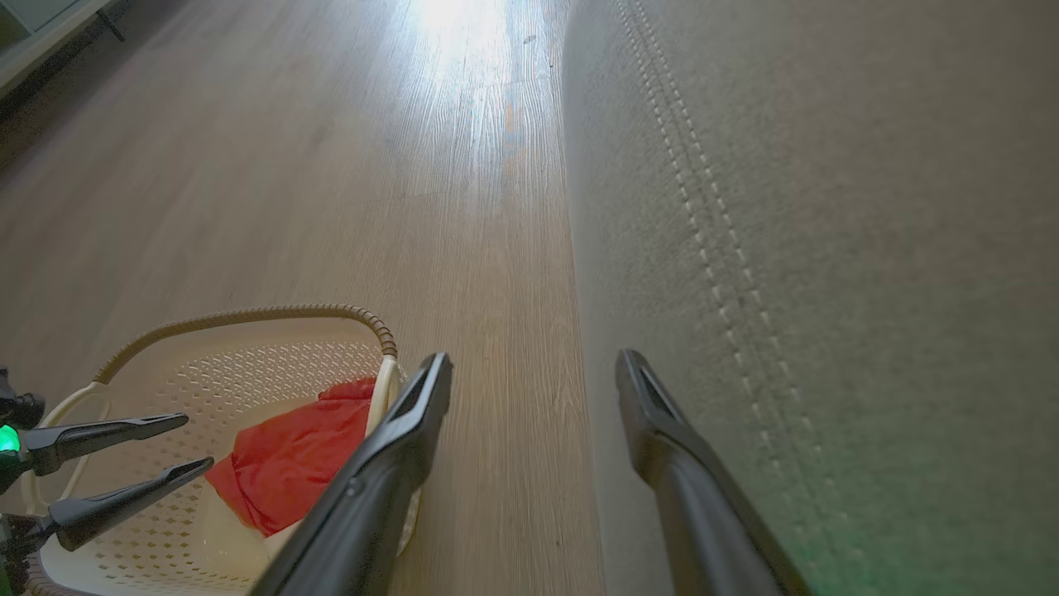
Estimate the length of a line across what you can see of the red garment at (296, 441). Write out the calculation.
Actual size ≈ 16.0 cm
Endpoints: (238, 515), (344, 383)
Apparent size = √((344 - 238)² + (515 - 383)²) = 169 px
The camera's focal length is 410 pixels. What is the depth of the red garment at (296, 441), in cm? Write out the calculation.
Depth = focal length × actual size / apparent size = 410 × 16.0 / 169 = 38.8 cm
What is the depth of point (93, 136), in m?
1.003
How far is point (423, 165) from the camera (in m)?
0.721
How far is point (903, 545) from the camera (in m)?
0.076
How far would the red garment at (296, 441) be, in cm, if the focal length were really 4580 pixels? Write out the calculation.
Depth = focal length × actual size / apparent size = 4580 × 16.0 / 169 = 433.6 cm
